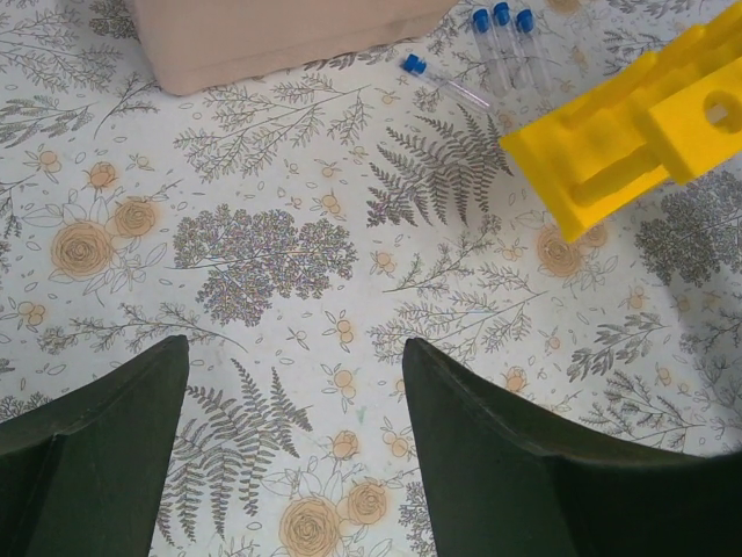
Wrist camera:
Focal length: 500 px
To drag the blue cap at pixel (484, 26) away from the centre of the photo, which way should it be pulled, right or left?
A. left B. right
Answer:
B. right
If you swept your gaze across the photo from one side edge to the other, which edge, left or right, should you start from to reach the floral table cover at pixel (64, 215) as early as possible?
A. right B. left
Answer:
B. left
